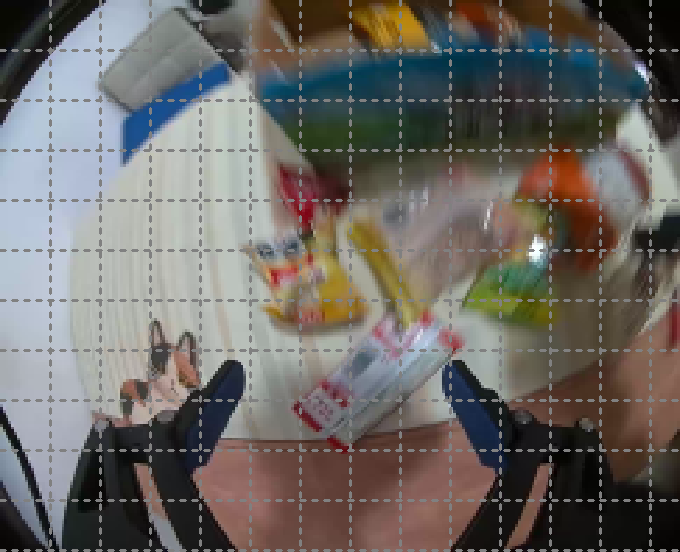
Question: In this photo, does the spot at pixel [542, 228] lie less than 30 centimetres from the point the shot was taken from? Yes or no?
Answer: yes

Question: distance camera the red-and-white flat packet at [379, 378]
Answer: 20 centimetres

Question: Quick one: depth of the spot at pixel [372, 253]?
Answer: 19 centimetres

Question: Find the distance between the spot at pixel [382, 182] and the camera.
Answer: 20 centimetres

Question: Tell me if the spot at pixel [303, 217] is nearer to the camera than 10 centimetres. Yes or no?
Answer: no

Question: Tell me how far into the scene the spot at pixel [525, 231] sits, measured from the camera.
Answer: 17 centimetres

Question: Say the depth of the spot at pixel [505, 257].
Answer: 17 centimetres

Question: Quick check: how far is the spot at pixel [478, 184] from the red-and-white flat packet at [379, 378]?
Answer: 18 centimetres

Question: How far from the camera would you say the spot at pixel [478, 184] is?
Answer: 18 centimetres

